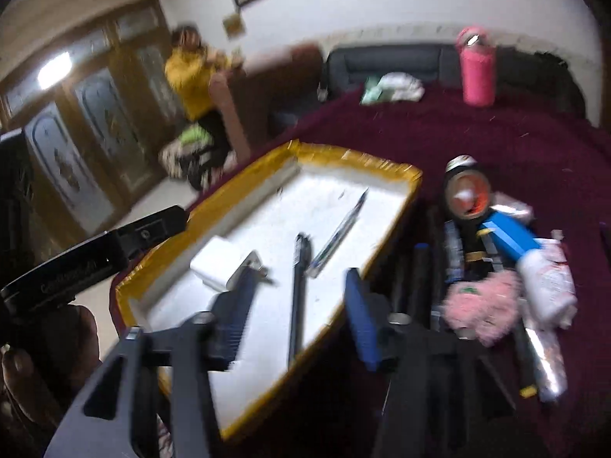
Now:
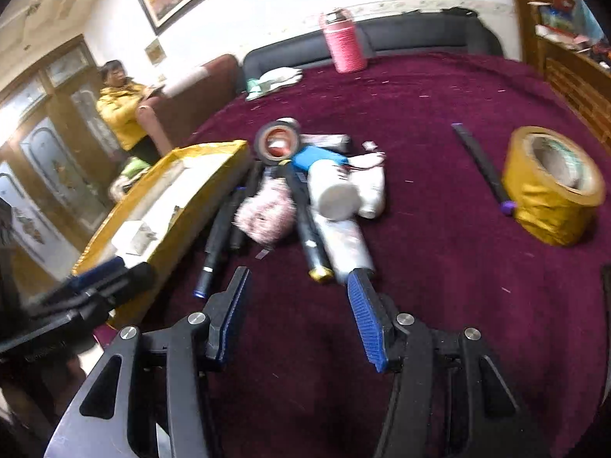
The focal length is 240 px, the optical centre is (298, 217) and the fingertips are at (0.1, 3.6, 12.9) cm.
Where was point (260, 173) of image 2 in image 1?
[439, 226]
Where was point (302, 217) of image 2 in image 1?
[517, 319]
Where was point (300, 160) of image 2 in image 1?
[504, 235]
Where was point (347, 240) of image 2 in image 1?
[557, 358]
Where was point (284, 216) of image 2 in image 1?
[510, 322]
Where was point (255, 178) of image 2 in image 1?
[437, 234]
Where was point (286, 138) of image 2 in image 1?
[475, 192]
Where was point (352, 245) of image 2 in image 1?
[560, 365]
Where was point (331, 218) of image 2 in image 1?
[543, 328]
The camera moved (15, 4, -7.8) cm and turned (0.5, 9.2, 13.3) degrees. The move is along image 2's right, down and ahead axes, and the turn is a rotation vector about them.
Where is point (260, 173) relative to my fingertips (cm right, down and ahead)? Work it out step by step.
Same point in image 1: (439, 226)
Lens distortion: too large to triangulate
Depth by eye ~ 29.6 cm
Right of the camera ~ -4.8 cm
Down from the camera ~ -5.6 cm
Offset = (right, down, depth) - fingertips = (-4.8, -5.6, 29.6) - (0.1, 3.6, 12.9) = (-4.9, -9.2, 16.7) cm
Between the fingers? no
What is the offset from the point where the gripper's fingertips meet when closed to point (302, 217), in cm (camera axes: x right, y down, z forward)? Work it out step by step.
Same point in image 1: (517, 319)
Lens distortion: too large to triangulate
Depth by eye ~ 20.6 cm
Right of the camera = (x - centre x) * depth / focal length = (302 - 298) * 20.6 / 240 = 0.3 cm
Down from the camera = (y - centre y) * depth / focal length = (217 - 217) * 20.6 / 240 = 0.0 cm
Offset = (right, down, depth) - fingertips = (0.3, 0.0, 20.6) - (0.1, 3.6, 12.9) = (0.2, -3.6, 7.7) cm
Between the fingers? no
